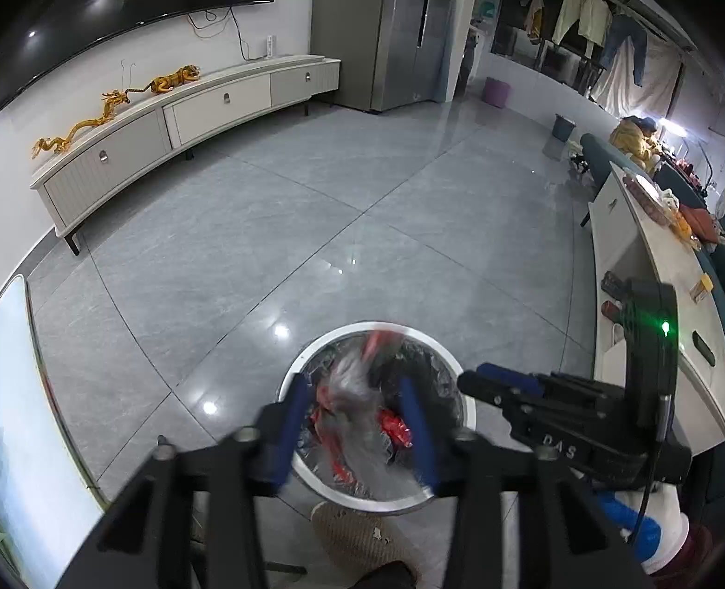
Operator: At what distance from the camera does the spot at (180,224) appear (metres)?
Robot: Depth: 0.860 metres.
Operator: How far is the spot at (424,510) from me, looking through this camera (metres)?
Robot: It's 0.448 metres away.
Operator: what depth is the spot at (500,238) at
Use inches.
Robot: Roughly 38.6 inches from the viewpoint.
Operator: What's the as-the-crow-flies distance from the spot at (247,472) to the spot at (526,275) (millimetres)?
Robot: approx 1022 millimetres
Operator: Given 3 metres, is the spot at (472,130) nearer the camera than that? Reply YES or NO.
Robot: YES
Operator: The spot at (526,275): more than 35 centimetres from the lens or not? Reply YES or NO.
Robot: YES
